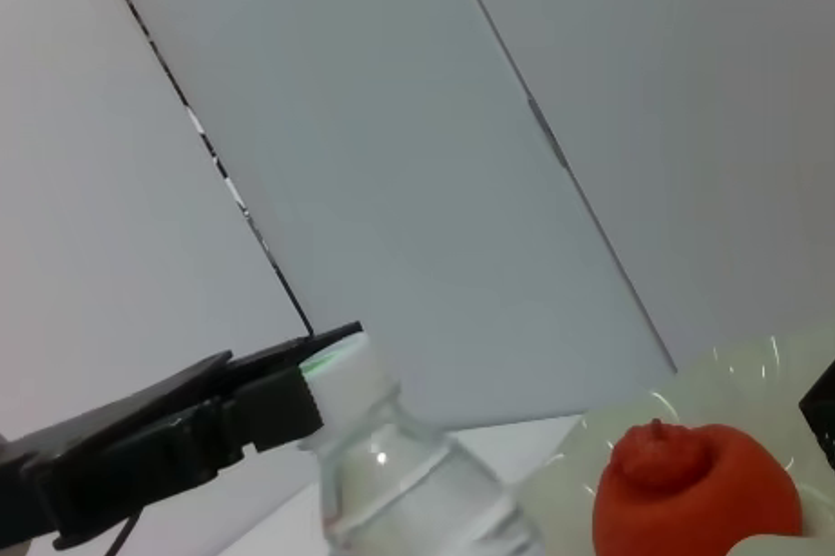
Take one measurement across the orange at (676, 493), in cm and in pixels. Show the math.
Physical size ≈ 8.2 cm
Edges: (596, 493), (797, 493)
Size in pixels = 797 - 596 = 201 px
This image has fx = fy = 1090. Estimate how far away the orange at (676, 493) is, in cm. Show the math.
Depth = focal length · physical size / size in pixels = 1090 · 8.2 / 201 = 44.5 cm
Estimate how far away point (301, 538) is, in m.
0.803
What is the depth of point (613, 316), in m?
0.688
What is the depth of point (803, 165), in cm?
54.7
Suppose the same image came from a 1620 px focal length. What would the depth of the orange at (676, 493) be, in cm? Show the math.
Depth = focal length · physical size / size in pixels = 1620 · 8.2 / 201 = 66.1 cm
